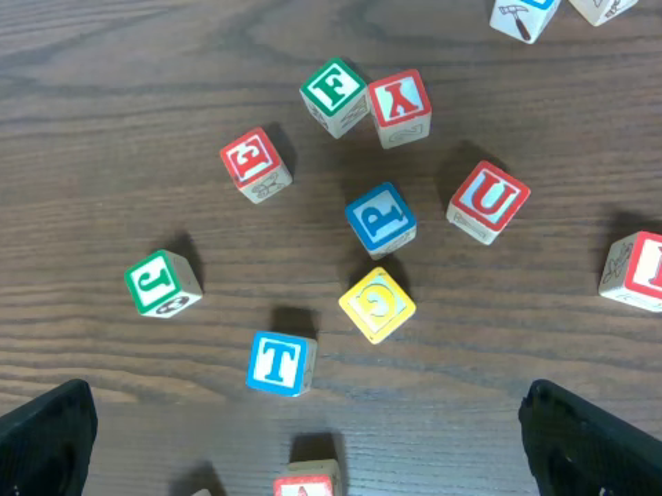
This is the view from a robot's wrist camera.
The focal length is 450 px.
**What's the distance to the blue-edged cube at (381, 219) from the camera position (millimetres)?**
Roughly 243mm

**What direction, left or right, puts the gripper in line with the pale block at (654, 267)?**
Right

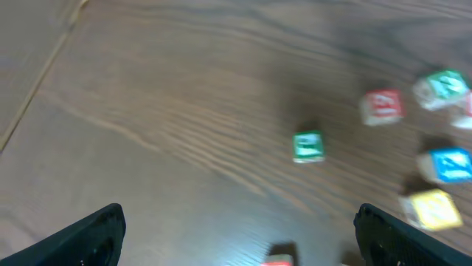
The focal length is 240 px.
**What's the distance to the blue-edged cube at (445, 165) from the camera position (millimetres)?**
Roughly 231mm

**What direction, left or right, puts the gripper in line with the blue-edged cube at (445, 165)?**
Right

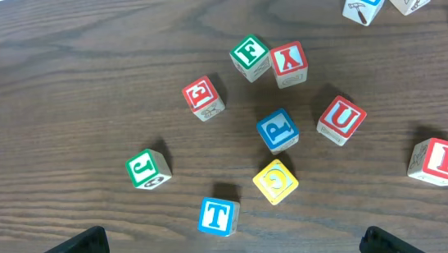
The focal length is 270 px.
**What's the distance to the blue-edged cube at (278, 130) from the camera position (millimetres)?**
Roughly 242mm

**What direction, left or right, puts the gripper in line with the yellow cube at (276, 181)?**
Right

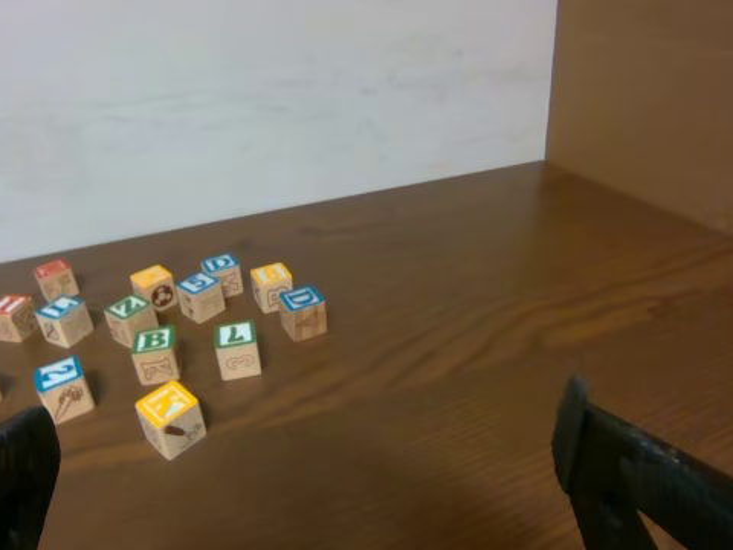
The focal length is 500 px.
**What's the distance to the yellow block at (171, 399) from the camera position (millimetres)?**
Roughly 310mm

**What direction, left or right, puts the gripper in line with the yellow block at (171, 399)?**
Left

